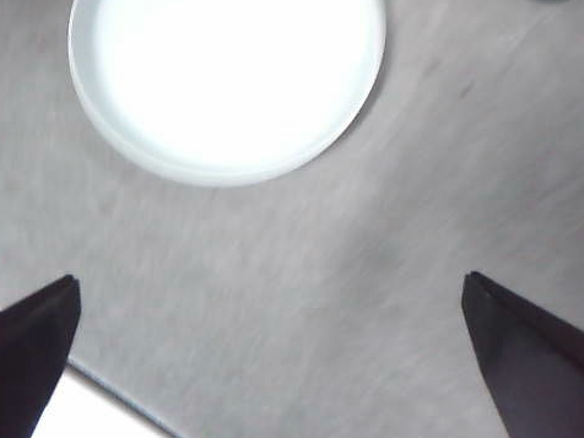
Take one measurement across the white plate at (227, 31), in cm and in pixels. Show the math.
Real span ~ 18.6 cm
Opposite edges: (69, 36), (384, 36)
Span in the image = 384 - 69 = 315 px
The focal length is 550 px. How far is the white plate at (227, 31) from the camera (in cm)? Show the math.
Depth = focal length * real span / span in the image = 550 * 18.6 / 315 = 32.5 cm
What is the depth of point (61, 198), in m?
0.328
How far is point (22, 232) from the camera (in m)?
0.324
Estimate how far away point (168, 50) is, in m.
0.341
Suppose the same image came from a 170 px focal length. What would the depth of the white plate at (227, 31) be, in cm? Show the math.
Depth = focal length * real span / span in the image = 170 * 18.6 / 315 = 10.0 cm
